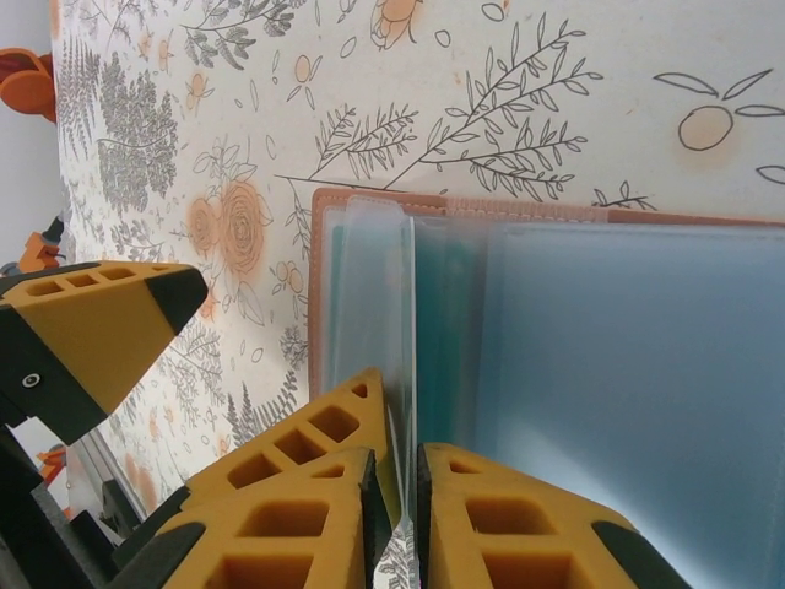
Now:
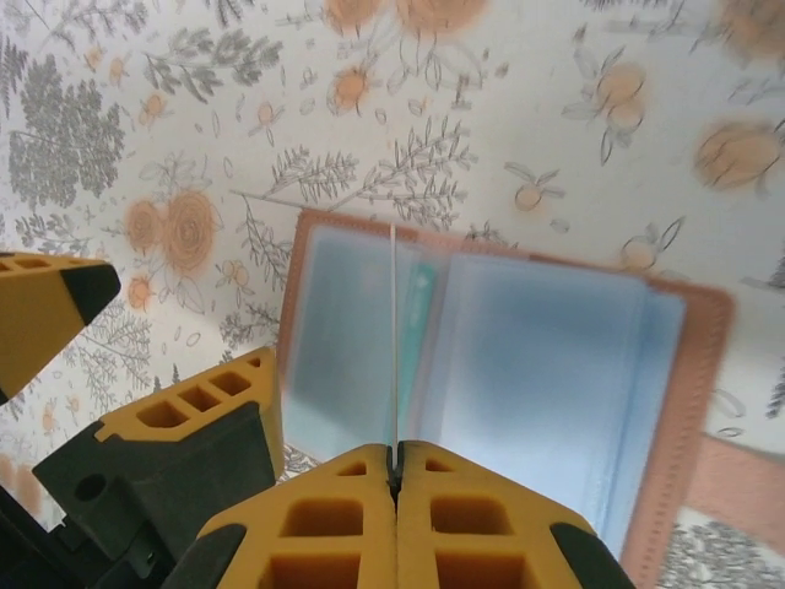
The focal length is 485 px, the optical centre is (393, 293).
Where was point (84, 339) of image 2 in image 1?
[169, 349]
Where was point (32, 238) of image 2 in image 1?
[123, 246]
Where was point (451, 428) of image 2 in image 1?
hidden
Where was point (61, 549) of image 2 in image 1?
moved
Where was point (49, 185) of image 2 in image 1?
[128, 190]
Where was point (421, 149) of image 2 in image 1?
[506, 75]
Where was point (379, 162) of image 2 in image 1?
[446, 107]
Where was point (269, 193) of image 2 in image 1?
[315, 172]
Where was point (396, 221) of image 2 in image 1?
[472, 192]
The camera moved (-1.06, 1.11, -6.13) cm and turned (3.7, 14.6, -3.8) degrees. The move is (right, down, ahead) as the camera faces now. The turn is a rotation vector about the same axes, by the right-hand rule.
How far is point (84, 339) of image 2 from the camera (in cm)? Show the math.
In image 1: (169, 349)
Lens distortion: small
With the camera's turn undone = (169, 349) rotated by (-3.7, -14.6, 3.8) degrees = (-14, 372)
Shift in x = -14 - 84 = -98 px
Pixels from centre = -14 - 393 = -407 px
Depth = (focal length * move right - pixels from centre * move ahead) / shift = (485 * (-1.06) - (-407) * (-6.13)) / (-98) = (-514.1 - 2494.91) / (-98) = -3009.01 / (-98) = 30.7 cm
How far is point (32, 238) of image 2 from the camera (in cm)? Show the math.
In image 1: (123, 246)
Lens distortion: small
With the camera's turn undone = (123, 246) rotated by (-3.7, -14.6, 3.8) degrees = (-64, 245)
Shift in x = -64 - 32 = -96 px
Pixels from centre = -64 - 393 = -457 px
Depth = (focal length * move right - pixels from centre * move ahead) / shift = (485 * (-1.06) - (-457) * (-6.13)) / (-96) = (-514.1 - 2801.41) / (-96) = -3315.51 / (-96) = 34.5 cm
